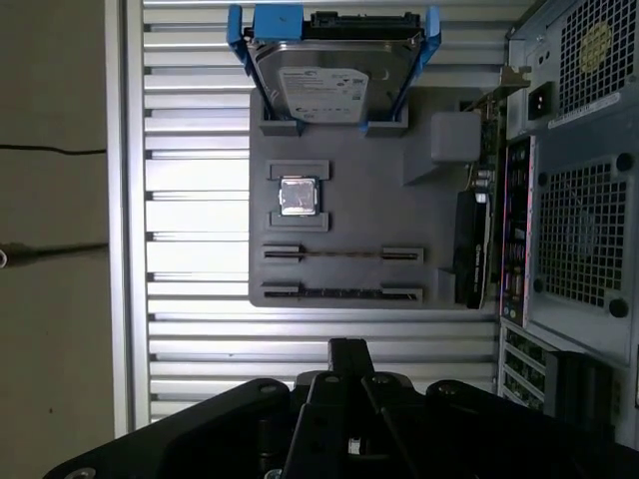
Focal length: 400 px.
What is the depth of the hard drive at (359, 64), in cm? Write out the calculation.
Physical size: about 11.0 cm
Endpoints: (244, 63), (424, 66)
Size in pixels = sqrt((424 - 244)^2 + (66 - 63)^2) = 180 px
Depth = focal length * physical size / size in pixels = 400 * 11.0 / 180 = 24.4 cm
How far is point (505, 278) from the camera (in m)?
0.353
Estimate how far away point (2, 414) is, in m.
1.251
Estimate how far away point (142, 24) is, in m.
0.368
